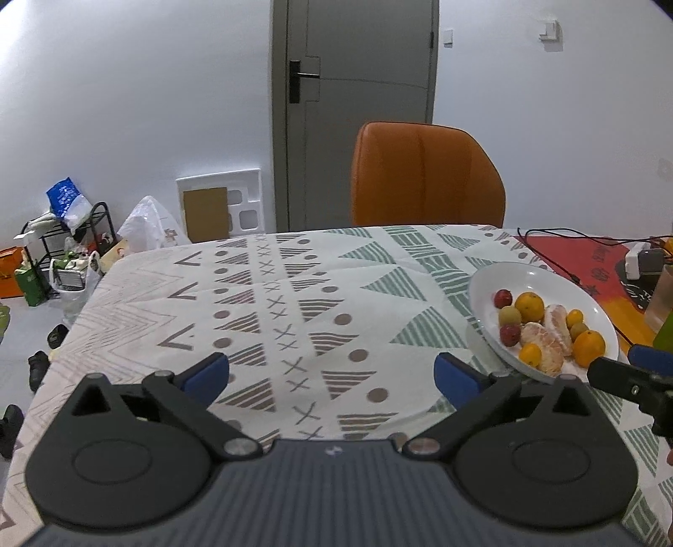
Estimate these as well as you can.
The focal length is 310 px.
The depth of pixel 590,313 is 30 centimeters.
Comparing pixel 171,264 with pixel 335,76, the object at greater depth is pixel 335,76.
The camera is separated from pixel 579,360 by 25 centimeters.
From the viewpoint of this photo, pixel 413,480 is 5 centimeters away.
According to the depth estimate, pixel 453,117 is 134 centimeters from the camera.
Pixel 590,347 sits 24 centimeters from the camera.
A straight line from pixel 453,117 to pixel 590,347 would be 146 centimeters long.
